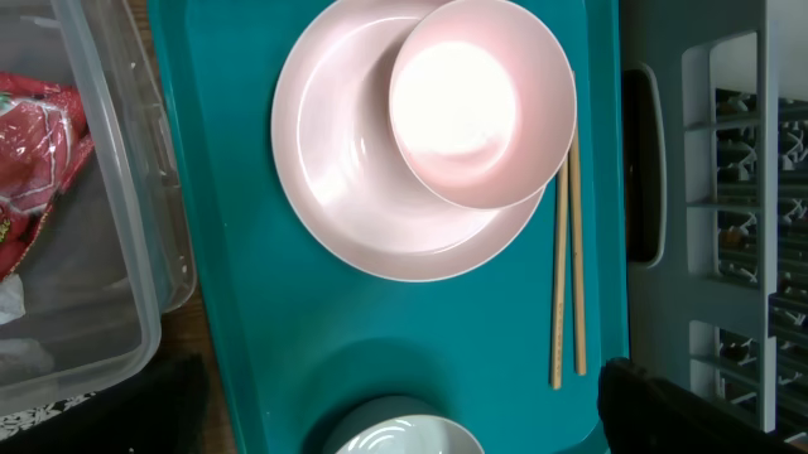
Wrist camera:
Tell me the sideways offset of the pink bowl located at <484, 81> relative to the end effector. The side-to-side move that centers the gripper on the pink bowl is 54 mm to the right.
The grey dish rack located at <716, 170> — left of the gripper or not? no
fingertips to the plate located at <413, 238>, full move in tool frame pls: In the gripper's frame, the offset from the fingertips to the plate located at <413, 238> is 6 mm to the right, 56 mm down and 176 mm forward.
